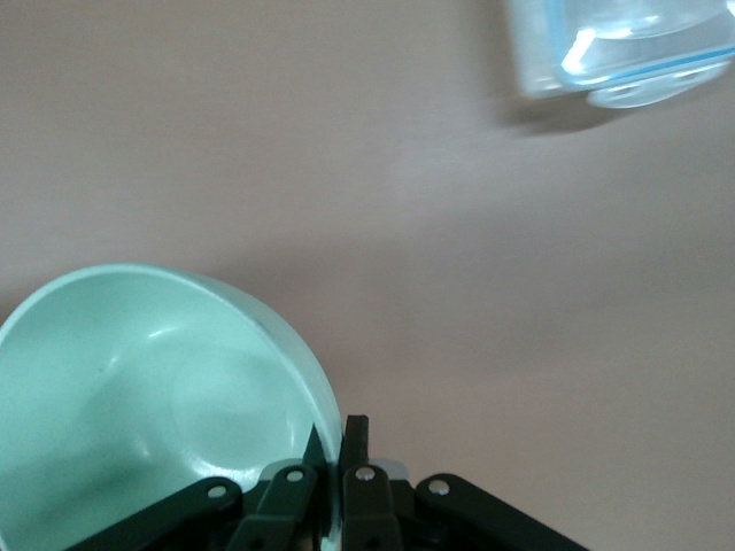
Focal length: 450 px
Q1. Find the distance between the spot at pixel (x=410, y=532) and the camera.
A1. 4.2 inches.

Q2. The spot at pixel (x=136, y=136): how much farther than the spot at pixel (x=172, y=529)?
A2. 9.5 inches.

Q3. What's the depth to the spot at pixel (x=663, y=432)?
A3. 15.0 inches.

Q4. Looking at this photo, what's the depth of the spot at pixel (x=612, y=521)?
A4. 15.4 inches.

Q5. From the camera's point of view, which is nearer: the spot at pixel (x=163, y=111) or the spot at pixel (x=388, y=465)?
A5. The spot at pixel (x=388, y=465).

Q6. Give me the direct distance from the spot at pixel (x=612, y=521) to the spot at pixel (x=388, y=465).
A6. 14.3 inches.

